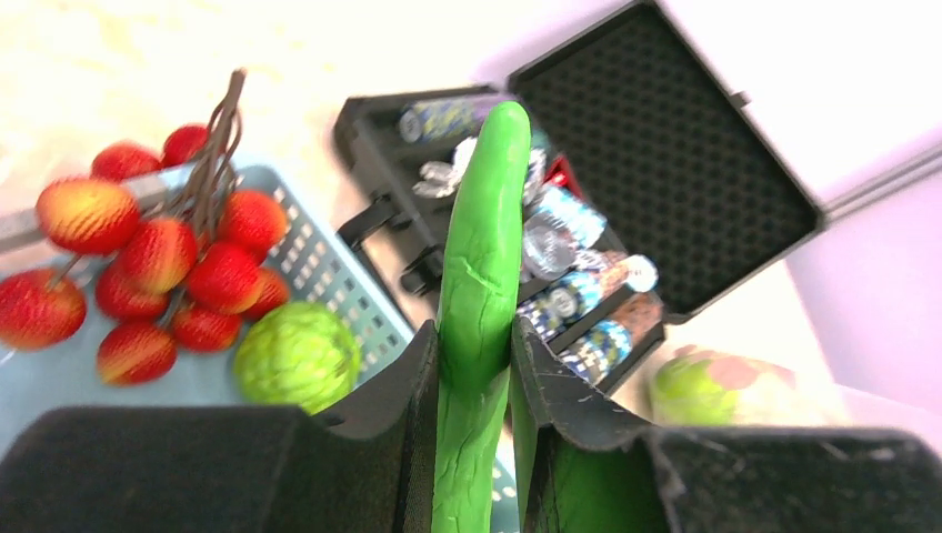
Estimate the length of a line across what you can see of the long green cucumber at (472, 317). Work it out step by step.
Physical size: about 2.0 cm
Opposite edges: (439, 314), (511, 321)
Size in the image = sqrt((511 - 439)^2 + (321 - 314)^2) = 72 px
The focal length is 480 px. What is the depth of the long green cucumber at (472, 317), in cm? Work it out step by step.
Depth = focal length * physical size / size in the image = 480 * 2.0 / 72 = 13.3 cm
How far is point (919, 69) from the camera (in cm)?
63.4
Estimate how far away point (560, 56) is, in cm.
55.2
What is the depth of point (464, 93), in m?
0.488
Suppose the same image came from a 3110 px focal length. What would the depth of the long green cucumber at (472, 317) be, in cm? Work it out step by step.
Depth = focal length * physical size / size in the image = 3110 * 2.0 / 72 = 86.4 cm
